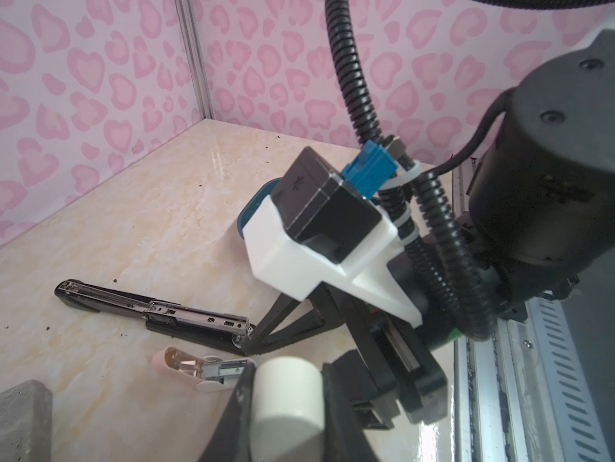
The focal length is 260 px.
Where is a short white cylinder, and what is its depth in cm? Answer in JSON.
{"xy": [287, 417], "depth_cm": 6.5}
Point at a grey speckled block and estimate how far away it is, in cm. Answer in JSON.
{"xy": [2, 430], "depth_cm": 23.8}
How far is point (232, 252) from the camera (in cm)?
43.2
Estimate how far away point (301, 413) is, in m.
0.066
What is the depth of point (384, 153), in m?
0.097
